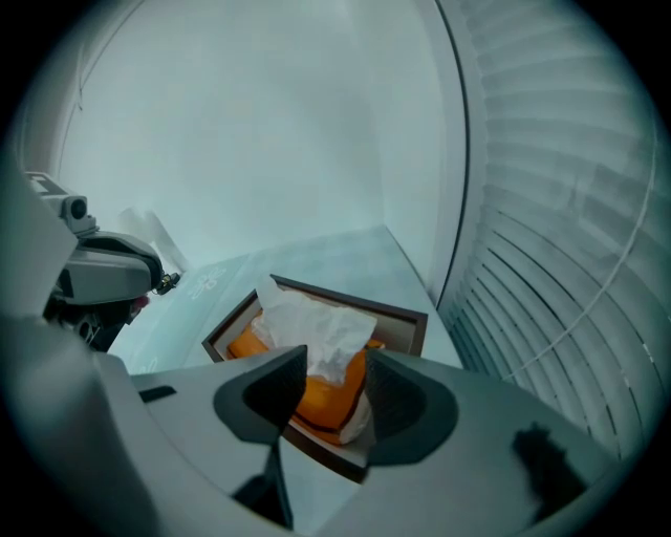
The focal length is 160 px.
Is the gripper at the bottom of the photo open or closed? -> The gripper is open.
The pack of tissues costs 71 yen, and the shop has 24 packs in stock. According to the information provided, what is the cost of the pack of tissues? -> The pack of tissues costs 71 yen.
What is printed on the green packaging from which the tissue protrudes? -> The packaging is orange, not green.
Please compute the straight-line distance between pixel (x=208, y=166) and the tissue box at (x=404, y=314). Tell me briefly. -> Close to 61.0 centimetres.
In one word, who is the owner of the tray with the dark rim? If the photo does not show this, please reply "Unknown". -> Unknown
